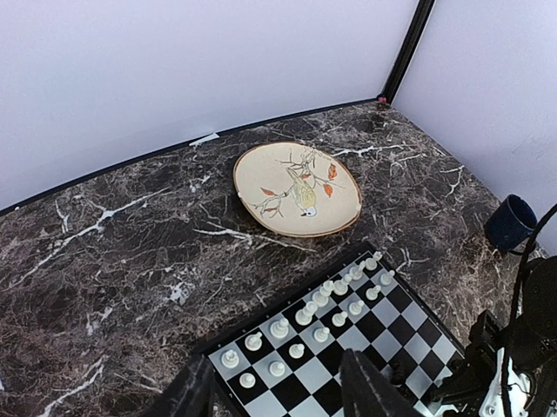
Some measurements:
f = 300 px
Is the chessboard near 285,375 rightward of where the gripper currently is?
yes
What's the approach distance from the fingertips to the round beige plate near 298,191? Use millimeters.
About 372 millimeters.
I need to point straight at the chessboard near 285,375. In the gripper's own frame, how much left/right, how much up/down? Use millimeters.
The in-plane displacement from the gripper axis to the chessboard near 285,375 amounts to 11 millimeters to the right and 185 millimeters down.
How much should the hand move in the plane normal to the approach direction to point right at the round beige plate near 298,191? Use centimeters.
It's 3.9 centimeters to the right and 7.5 centimeters down in the gripper's frame.
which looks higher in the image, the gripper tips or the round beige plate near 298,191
The round beige plate near 298,191 is higher in the image.
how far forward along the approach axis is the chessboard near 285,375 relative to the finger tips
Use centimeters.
12.3 centimeters from the fingertips.
